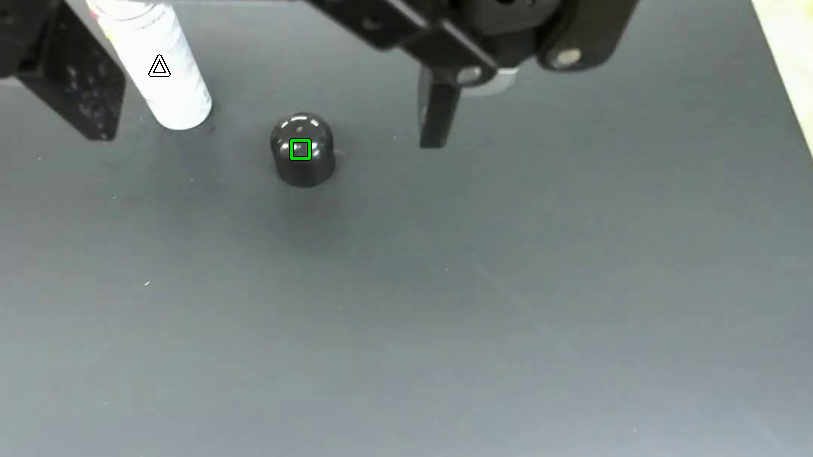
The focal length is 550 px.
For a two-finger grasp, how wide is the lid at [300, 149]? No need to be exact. 5 cm
